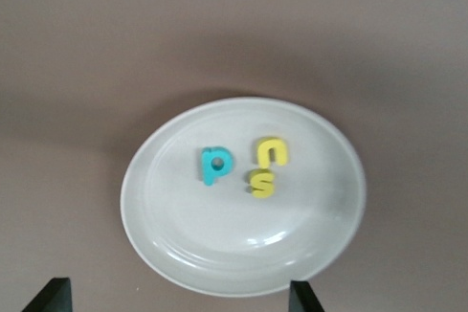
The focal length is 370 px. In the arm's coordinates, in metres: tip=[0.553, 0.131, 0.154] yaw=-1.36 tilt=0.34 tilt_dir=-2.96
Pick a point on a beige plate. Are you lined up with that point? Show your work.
Beige plate: pixel (187, 248)
Spot straight below the gripper: (193, 146)
Offset right in the image ≈ -0.009 m
Offset up in the image ≈ -0.106 m
Image right, in the arm's axes = (cos(yaw), sin(yaw)) = (cos(-1.36), sin(-1.36)) = (0.209, -0.978)
Image up, in the arm's axes = (-sin(yaw), cos(yaw)) = (0.978, 0.209)
Move = offset right · image right + offset up · image up = -0.009 · (0.209, -0.978) + (-0.106) · (0.978, 0.209) = (-0.106, -0.013) m
New position = tip + move = (0.553, 0.131) + (-0.106, -0.013) = (0.447, 0.118) m
Distance to move = √((-0.106)² + (-0.013)²) = 0.107 m
Lined up (within 0.02 m)? 0.107 ≥ 0.02, so no
